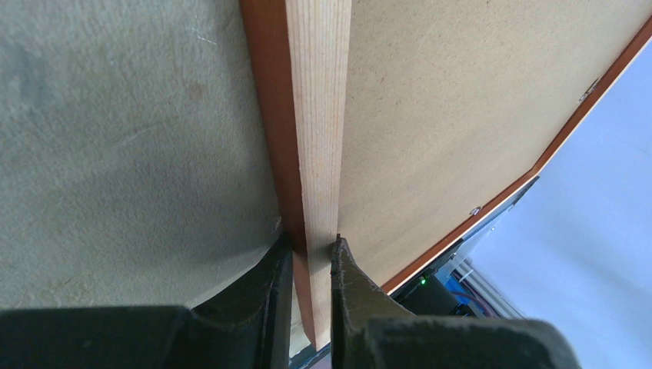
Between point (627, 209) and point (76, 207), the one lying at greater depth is point (627, 209).
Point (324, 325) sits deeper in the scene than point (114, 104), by 0.141m.
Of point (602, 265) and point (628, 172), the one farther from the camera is point (602, 265).
